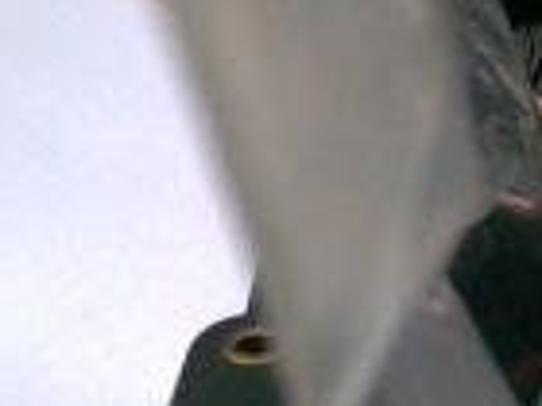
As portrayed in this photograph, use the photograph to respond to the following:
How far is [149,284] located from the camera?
391 mm

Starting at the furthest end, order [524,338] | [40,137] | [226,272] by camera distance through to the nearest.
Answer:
[40,137] → [226,272] → [524,338]

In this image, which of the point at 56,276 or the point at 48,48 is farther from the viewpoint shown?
the point at 48,48

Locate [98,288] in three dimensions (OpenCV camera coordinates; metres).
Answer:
(-0.076, 0.038, 0.392)

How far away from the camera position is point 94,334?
373 millimetres

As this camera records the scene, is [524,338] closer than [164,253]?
Yes

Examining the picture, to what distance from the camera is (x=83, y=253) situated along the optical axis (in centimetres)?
41.1

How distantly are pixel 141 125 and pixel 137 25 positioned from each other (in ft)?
0.39

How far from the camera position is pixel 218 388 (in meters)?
0.07

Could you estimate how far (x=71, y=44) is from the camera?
22.15 inches

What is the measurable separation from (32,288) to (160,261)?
57mm

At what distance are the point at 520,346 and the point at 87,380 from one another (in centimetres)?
29.8

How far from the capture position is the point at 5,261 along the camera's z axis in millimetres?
415

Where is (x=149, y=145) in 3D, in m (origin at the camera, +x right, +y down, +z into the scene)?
(-0.065, -0.032, 0.470)

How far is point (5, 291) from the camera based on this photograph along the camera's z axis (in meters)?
0.40

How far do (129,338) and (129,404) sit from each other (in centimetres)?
3.3

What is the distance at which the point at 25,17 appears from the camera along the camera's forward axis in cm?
60.0

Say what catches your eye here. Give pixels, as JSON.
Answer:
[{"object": "film", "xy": [331, 75]}]
